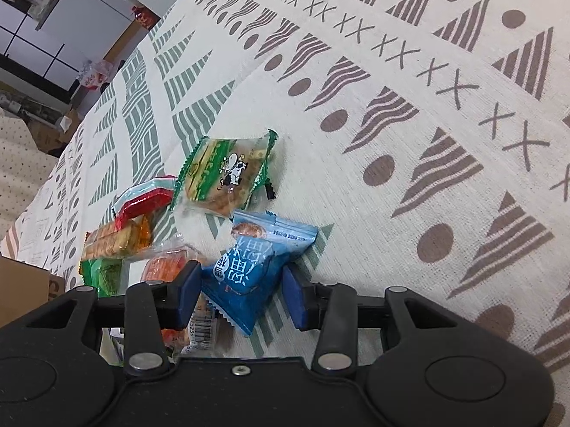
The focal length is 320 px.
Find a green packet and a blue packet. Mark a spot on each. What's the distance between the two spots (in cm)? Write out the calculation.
Green packet: pixel (101, 273), depth ≈ 22.5 cm
Blue packet: pixel (242, 279), depth ≈ 13.1 cm
Difference in the image plane ≈ 11.1 cm
Depth difference = 22.5 - 13.1 = 9.4 cm
Distance = √(difference in the image plane² + depth difference²) = √(11.1² + 9.4²) = 14.5 cm
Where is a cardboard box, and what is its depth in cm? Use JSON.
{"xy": [20, 287], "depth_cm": 30.2}
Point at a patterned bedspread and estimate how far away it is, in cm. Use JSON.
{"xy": [405, 46], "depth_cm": 16.0}
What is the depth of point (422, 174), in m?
0.128
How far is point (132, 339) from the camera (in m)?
0.063
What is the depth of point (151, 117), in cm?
36.1
